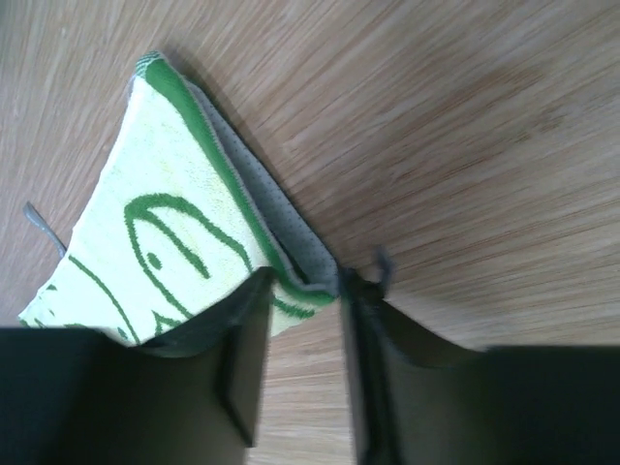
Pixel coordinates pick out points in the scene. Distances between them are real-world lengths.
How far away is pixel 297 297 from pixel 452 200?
74 millimetres

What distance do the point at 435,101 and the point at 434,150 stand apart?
0.01m

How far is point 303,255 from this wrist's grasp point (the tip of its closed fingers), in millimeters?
9

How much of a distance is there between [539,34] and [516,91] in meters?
0.01

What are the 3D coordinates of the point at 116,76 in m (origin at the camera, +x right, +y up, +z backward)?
(-0.091, 0.073, -0.176)

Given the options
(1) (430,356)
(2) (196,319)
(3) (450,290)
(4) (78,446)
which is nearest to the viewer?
(4) (78,446)

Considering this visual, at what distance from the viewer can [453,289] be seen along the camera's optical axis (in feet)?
0.42

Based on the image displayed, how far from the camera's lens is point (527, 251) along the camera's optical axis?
11.0 cm

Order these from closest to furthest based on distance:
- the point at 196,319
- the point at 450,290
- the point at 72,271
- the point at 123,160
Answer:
1. the point at 196,319
2. the point at 450,290
3. the point at 123,160
4. the point at 72,271

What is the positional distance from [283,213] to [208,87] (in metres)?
0.06

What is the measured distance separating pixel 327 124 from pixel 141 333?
0.763ft

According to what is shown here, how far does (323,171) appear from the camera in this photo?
0.14 meters

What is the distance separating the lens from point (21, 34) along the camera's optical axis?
205 mm

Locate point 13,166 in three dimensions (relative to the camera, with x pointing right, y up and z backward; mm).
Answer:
(-233, 51, -293)

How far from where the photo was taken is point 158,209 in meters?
0.19

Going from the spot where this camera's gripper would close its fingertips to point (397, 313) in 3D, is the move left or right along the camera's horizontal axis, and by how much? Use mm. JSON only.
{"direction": "right", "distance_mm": 25}

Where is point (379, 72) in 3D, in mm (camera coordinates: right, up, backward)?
(20, 47, -110)

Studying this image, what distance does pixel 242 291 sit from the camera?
0.378 feet

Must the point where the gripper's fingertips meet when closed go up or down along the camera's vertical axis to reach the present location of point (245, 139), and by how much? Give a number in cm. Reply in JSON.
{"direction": "up", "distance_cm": 5.4}

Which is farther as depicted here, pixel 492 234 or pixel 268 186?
pixel 268 186

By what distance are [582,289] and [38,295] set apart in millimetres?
468

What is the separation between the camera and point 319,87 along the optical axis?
12.3 centimetres

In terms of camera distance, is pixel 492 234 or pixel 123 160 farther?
pixel 123 160

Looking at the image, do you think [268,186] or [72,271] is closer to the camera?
[268,186]

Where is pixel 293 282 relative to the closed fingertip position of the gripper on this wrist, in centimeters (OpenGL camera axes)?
(-0.5, -0.2, -0.4)

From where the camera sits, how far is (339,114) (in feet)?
0.40

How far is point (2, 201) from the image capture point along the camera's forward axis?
1.129 feet
